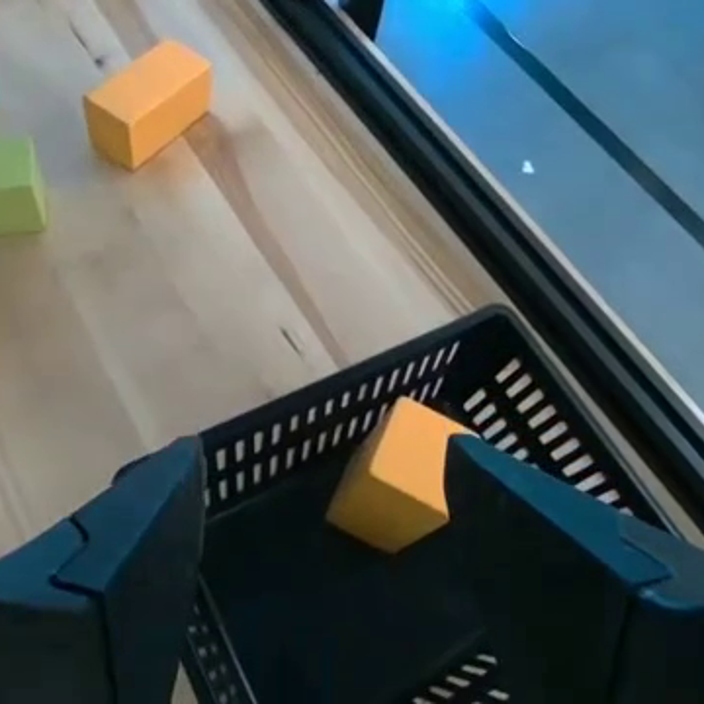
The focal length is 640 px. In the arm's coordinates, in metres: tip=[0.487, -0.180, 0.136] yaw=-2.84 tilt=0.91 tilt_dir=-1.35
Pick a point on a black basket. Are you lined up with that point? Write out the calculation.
Black basket: pixel (358, 415)
Going straight down, the gripper lands at: (262, 607)
Error right in the picture ≈ 0.034 m
Error up in the picture ≈ 0.064 m
Picture right, in the arm's axes = (cos(yaw), sin(yaw)) = (cos(-2.84), sin(-2.84)) = (-0.955, -0.297)
Picture up, in the arm's axes = (-sin(yaw), cos(yaw)) = (0.297, -0.955)
Move = error right * picture right + error up * picture up = 0.034 * (-0.955, -0.297) + 0.064 * (0.297, -0.955) = (-0.013, -0.071) m
New position = tip + move = (0.487, -0.180) + (-0.013, -0.071) = (0.474, -0.251) m
Length of the move = sqrt((-0.013)^2 + (-0.071)^2) = 0.072 m
Lined up (within 0.02 m)? 0.072 >= 0.02, so no
